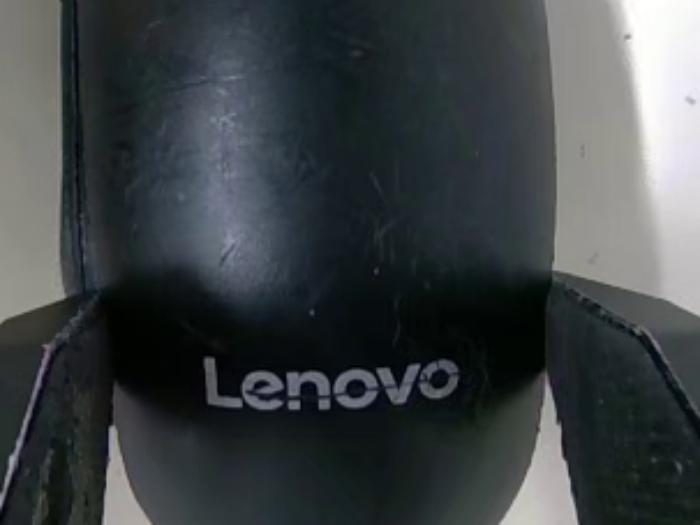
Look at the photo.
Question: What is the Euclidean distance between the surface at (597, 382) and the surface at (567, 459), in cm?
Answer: 1.4 centimeters

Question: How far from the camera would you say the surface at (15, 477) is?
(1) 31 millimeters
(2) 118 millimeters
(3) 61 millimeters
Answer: (3)

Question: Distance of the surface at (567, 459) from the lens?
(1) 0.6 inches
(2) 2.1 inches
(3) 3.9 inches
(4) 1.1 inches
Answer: (3)

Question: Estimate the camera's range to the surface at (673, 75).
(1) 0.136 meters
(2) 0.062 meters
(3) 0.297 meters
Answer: (1)

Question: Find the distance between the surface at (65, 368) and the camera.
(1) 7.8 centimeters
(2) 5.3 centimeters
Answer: (1)

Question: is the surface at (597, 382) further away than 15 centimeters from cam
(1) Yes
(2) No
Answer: (2)

